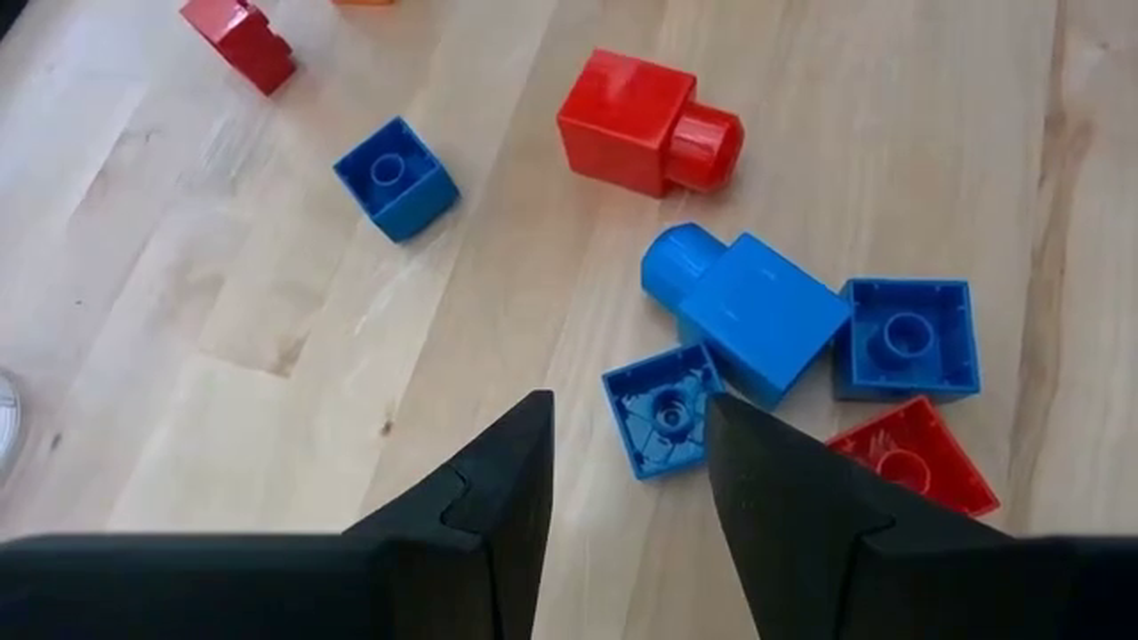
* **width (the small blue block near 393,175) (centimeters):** 3.2
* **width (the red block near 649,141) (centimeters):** 4.1
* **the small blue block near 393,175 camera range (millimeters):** 215
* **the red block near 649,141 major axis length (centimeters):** 5.9
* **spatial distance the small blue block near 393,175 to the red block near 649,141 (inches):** 3.8
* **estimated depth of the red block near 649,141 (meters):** 0.183
